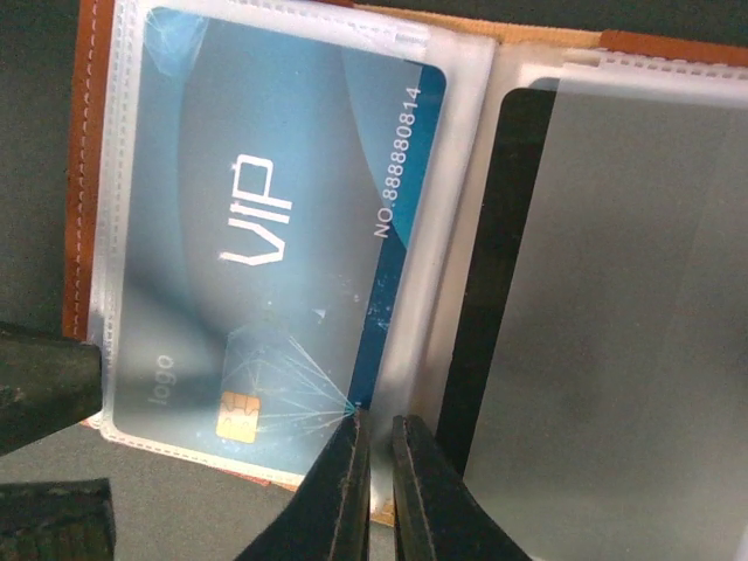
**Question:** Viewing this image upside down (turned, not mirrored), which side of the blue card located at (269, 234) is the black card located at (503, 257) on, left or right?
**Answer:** Left

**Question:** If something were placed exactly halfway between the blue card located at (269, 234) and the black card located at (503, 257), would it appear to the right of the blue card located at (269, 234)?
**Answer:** Yes

